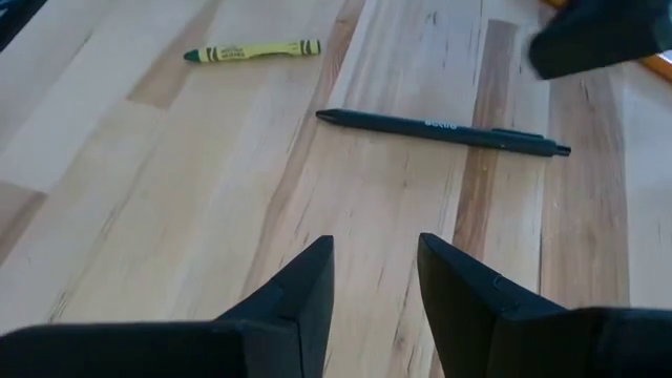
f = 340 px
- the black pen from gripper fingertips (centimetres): 11
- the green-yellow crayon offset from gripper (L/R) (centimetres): left by 7
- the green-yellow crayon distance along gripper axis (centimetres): 14
